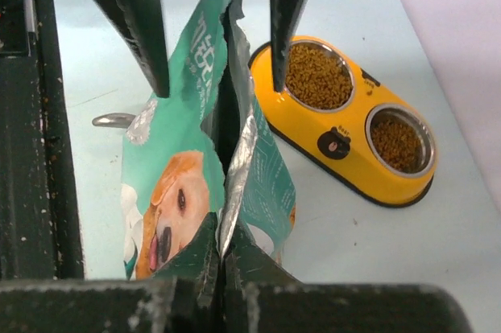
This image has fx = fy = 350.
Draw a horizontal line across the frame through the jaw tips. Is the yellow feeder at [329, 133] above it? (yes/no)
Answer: Yes.
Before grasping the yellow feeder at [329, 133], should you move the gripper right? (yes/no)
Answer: Yes.
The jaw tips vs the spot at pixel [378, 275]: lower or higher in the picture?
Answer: Higher.
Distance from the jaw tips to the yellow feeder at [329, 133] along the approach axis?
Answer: 12.2 inches.
